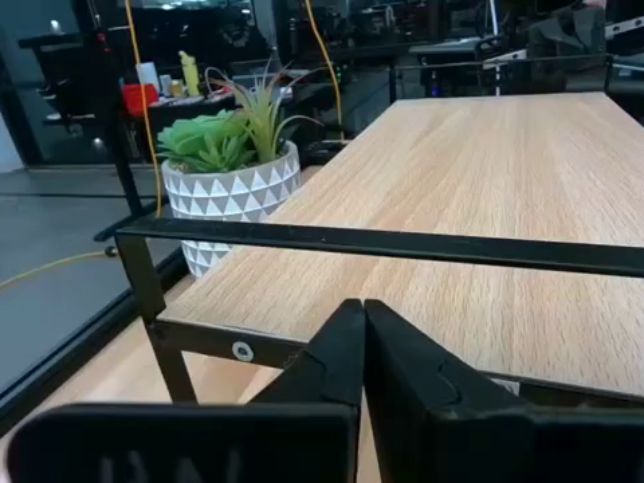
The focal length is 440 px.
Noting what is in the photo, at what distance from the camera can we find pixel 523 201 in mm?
197

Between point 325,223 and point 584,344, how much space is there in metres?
0.12

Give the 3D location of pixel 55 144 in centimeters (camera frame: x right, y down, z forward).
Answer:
(-227.2, -82.9, 369.1)

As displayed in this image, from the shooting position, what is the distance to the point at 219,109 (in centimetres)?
194.6

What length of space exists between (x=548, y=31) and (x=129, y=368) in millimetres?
534

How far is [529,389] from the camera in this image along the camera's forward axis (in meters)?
0.10

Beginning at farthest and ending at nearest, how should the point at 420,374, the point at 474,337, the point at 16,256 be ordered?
the point at 16,256, the point at 474,337, the point at 420,374

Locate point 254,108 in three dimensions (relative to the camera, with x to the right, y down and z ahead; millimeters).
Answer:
(-62, -122, 397)

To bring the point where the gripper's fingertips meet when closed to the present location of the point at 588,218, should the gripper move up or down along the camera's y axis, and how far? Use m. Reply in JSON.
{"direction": "up", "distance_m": 0.030}

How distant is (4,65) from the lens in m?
3.35

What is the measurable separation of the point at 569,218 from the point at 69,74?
8.023 ft

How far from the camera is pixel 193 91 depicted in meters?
2.24

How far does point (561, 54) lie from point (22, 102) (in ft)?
13.62

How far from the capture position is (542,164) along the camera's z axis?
0.24m

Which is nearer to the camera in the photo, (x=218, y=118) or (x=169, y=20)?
(x=218, y=118)

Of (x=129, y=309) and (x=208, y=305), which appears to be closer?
(x=208, y=305)

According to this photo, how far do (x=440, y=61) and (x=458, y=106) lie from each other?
0.85 meters

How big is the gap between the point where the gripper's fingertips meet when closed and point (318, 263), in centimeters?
6.0

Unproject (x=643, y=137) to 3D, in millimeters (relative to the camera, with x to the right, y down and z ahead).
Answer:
(195, -63, 261)

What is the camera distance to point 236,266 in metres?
0.17

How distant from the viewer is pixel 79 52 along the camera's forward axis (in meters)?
2.02

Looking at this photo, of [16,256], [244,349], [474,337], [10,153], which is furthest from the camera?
[10,153]

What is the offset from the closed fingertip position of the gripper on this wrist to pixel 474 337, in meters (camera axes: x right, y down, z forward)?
(0.032, 0.007, 0.012)

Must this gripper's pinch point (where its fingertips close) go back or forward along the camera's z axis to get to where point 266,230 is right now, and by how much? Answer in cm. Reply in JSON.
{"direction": "forward", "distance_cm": 1.9}

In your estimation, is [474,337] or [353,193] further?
[353,193]

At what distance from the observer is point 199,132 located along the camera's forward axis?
392mm

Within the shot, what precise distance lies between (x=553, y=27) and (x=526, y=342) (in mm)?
487
